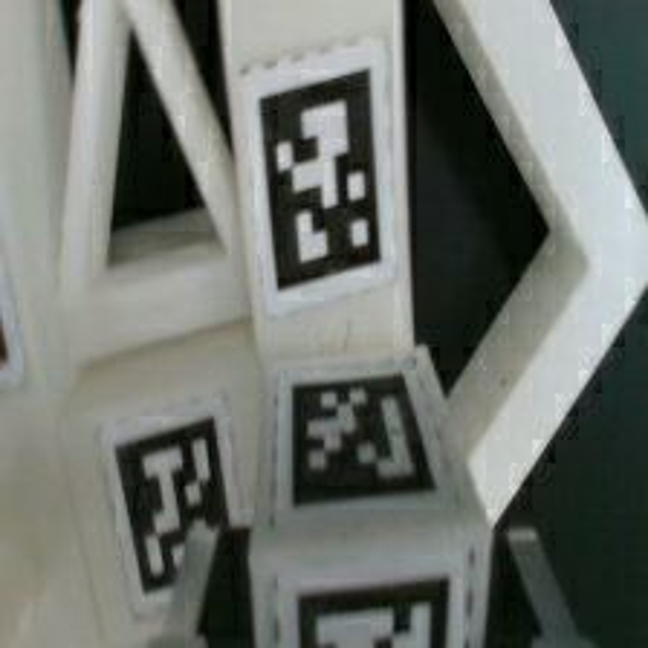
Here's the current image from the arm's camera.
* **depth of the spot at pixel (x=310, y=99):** 11.2 centimeters.
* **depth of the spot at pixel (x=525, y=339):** 17.3 centimeters.
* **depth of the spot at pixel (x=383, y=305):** 12.1 centimeters.
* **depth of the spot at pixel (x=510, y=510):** 21.1 centimeters.
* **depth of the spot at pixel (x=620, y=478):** 21.1 centimeters.
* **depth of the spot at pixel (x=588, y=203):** 15.6 centimeters.
